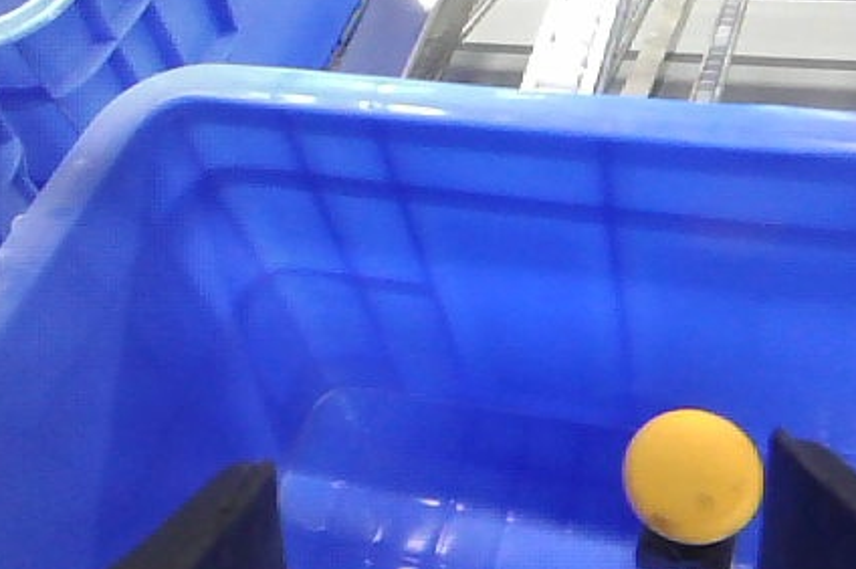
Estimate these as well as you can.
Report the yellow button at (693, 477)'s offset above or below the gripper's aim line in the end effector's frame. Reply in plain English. For the arm to point straight at the yellow button at (693, 477), its up/down shift in gripper coordinates is 83 mm down.
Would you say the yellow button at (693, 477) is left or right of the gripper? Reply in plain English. From the hand's current position, the yellow button at (693, 477) is to the right.
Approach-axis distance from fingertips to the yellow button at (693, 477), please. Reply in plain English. The axial distance from the jaws to the yellow button at (693, 477) is 136 mm.
